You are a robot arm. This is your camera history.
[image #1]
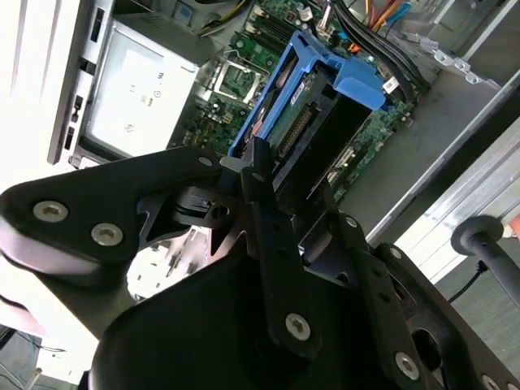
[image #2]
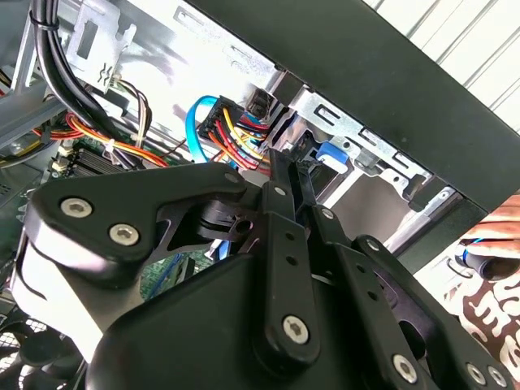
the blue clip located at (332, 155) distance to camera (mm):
166
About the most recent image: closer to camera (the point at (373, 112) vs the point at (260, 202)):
point at (260, 202)
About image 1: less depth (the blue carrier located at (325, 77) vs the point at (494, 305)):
blue carrier located at (325, 77)
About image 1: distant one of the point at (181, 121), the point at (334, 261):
point at (181, 121)
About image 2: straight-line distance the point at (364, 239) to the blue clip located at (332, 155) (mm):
59
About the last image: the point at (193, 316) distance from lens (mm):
64
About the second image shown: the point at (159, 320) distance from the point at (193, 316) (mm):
7
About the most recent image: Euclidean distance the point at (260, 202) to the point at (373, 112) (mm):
68
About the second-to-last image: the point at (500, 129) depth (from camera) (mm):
277
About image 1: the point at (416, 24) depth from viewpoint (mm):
299
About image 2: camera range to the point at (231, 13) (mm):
121
